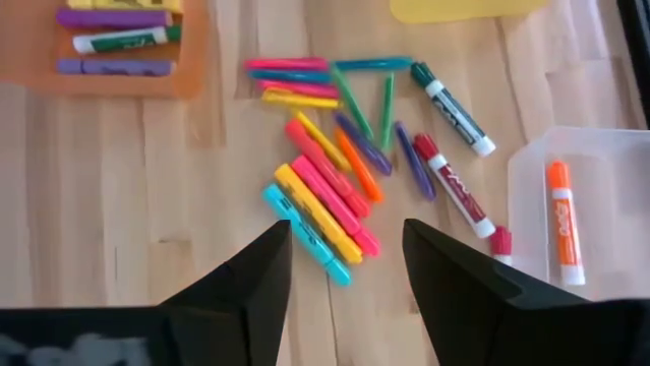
Point column 587, row 243 sits thirteen inches from the camera.
Judging by eye, point column 109, row 61 is thirteen inches from the camera.
Point column 333, row 31 is at a depth of fourteen inches.
Point column 53, row 169 sits thirteen inches from the camera.
